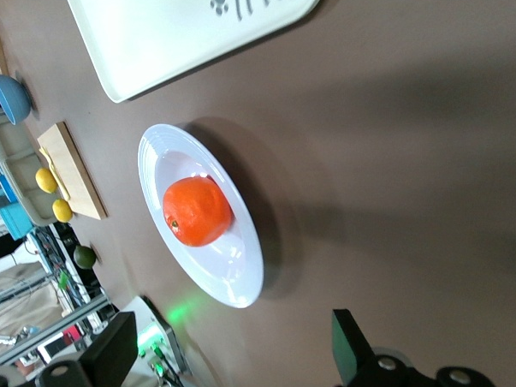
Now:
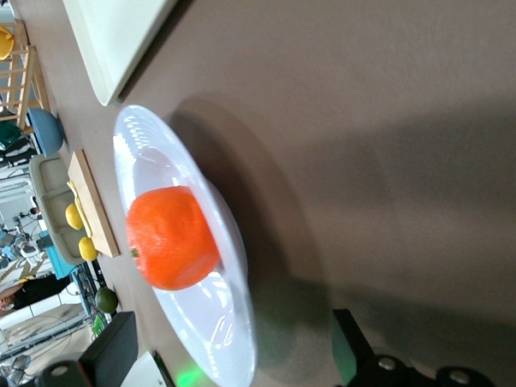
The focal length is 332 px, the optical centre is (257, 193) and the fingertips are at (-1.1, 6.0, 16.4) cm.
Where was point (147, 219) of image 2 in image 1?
[184, 202]
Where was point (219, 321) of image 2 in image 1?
[230, 265]
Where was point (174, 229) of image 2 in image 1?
[204, 208]
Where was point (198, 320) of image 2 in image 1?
[210, 266]
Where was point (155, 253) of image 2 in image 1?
[191, 224]
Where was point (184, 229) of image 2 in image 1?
[210, 208]
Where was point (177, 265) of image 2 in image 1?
[204, 231]
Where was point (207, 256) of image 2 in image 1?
[222, 224]
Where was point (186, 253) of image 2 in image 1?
[211, 223]
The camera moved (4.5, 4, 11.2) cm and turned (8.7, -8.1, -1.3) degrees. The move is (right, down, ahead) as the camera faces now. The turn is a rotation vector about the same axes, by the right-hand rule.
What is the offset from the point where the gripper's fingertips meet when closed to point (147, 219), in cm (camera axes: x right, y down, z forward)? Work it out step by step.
Match in image 1: (184, 202)
Lens distortion: small
Corrected for the turn = (184, 202) rotated by (-8.7, 8.1, 1.3) degrees = (231, 251)
Parallax in x = 231 - 147 = 84 px
Pixels from centre = 231 - 257 = -26 px
Depth = (focal length * move right - pixels from centre * move ahead) / parallax = (332 * 4.5 - (-26) * 11.2) / 84 = (1494 - (-291.2)) / 84 = 1785.2 / 84 = 21.3 cm
Right of the camera = (x - centre x) * depth / focal length = (147 - 257) * 21.3 / 332 = -7.1 cm
Down from the camera = (y - centre y) * depth / focal length = (219 - 193) * 21.3 / 332 = 1.7 cm
Offset = (right, down, depth) - fingertips = (-7.1, 1.7, 21.3) - (-1.1, 6.0, 16.4) = (-6.0, -4.3, 4.9) cm
Between the fingers? no
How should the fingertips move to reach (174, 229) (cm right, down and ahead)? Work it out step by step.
Match in image 1: (204, 208)
Lens distortion: small
Corrected for the turn = (204, 208) rotated by (-8.7, 8.1, 1.3) degrees = (250, 258)
Parallax in x = 250 - 174 = 76 px
Pixels from centre = 250 - 257 = -7 px
Depth = (focal length * move right - pixels from centre * move ahead) / parallax = (332 * 4.5 - (-7) * 11.2) / 76 = (1494 - (-78.4)) / 76 = 1572.4 / 76 = 20.7 cm
Right of the camera = (x - centre x) * depth / focal length = (174 - 257) * 20.7 / 332 = -5.2 cm
Down from the camera = (y - centre y) * depth / focal length = (229 - 193) * 20.7 / 332 = 2.2 cm
Offset = (right, down, depth) - fingertips = (-5.2, 2.2, 20.7) - (-1.1, 6.0, 16.4) = (-4.1, -3.8, 4.3) cm
Between the fingers? no
